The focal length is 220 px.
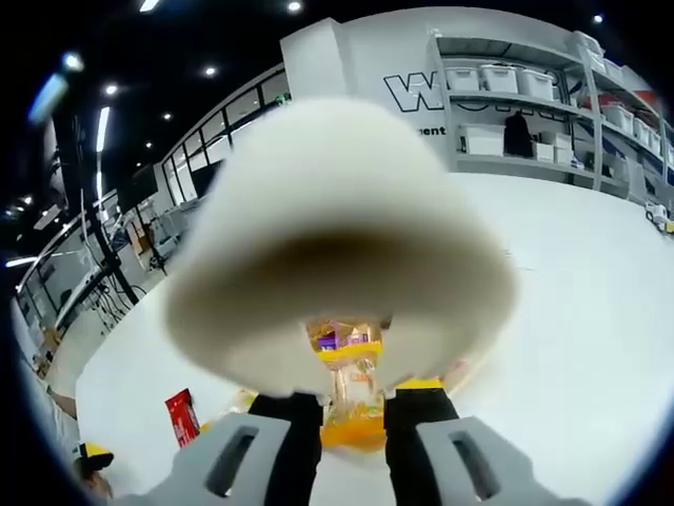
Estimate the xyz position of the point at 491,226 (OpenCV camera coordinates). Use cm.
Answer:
(26.0, -6.8, 34.3)

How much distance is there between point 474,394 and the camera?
0.428 feet

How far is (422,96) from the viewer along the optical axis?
171.9 cm

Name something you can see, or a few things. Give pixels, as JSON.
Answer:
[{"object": "snack", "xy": [351, 353]}]

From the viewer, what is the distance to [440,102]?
168.9 cm

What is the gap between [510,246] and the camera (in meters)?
0.279

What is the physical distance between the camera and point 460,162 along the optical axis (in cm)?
165.9

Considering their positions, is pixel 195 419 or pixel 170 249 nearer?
pixel 195 419

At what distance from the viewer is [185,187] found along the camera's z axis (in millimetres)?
4164

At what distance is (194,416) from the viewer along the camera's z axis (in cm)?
13.4

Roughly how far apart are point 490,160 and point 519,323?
180.3 centimetres

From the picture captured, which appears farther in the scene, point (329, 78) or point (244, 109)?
point (244, 109)

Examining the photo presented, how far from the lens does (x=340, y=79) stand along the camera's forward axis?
1.688 meters

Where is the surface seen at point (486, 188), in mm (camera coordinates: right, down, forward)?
(400, -219, 535)

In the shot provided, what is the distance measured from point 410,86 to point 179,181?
5.496 metres

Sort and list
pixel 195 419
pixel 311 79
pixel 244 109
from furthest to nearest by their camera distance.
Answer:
1. pixel 244 109
2. pixel 311 79
3. pixel 195 419

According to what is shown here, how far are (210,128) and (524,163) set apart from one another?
4944 millimetres

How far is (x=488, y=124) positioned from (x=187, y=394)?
2334mm
